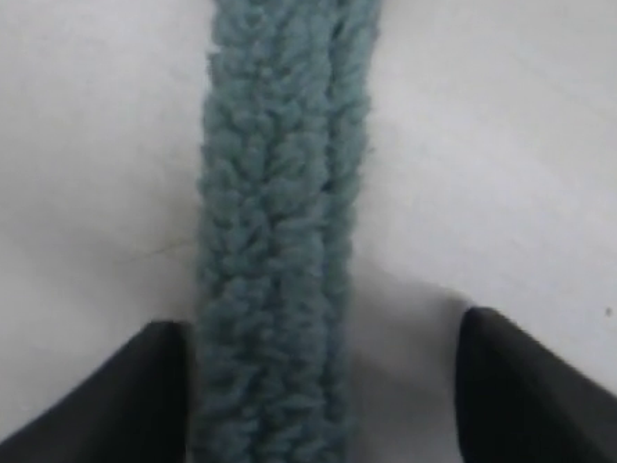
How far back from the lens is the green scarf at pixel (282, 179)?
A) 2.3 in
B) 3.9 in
B

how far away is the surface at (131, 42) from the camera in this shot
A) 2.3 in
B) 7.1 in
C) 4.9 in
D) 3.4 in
C

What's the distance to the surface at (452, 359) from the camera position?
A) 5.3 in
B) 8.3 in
A

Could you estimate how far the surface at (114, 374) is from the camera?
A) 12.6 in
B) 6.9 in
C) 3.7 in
C

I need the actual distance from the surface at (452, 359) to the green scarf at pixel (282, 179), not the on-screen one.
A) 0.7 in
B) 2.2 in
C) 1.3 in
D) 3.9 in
B

